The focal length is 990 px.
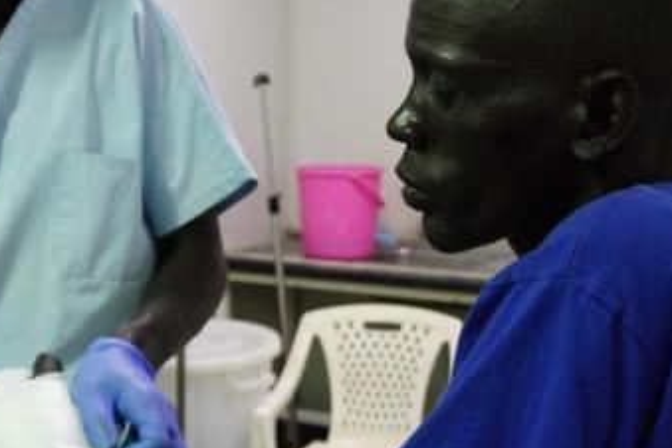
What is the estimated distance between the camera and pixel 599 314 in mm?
468

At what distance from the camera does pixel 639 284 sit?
0.47 meters

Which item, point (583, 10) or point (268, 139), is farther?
point (268, 139)

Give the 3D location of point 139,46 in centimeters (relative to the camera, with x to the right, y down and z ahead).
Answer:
(-24, -22, 123)

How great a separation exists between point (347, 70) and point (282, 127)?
337 mm

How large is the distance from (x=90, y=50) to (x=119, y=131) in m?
0.11

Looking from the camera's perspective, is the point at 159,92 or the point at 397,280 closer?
the point at 159,92

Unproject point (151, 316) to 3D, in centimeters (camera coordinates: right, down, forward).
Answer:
(-22, 11, 119)

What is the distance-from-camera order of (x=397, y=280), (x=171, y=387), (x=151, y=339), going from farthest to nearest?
1. (x=397, y=280)
2. (x=171, y=387)
3. (x=151, y=339)

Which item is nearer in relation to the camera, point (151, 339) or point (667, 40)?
point (667, 40)

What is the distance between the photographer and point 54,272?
1169 mm

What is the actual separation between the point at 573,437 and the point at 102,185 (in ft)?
2.74

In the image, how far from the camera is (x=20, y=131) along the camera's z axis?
46.6 inches

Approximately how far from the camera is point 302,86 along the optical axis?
379cm

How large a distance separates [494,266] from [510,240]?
2.46 metres

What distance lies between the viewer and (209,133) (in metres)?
1.25

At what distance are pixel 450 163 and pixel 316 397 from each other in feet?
10.4

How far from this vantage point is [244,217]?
11.5 feet

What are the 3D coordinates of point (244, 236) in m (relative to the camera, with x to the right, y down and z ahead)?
(-0.32, 0.04, 3.52)

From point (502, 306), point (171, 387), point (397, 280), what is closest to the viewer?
point (502, 306)

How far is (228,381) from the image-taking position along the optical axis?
250 centimetres

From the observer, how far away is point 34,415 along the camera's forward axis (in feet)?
2.90

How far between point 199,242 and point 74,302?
18 centimetres
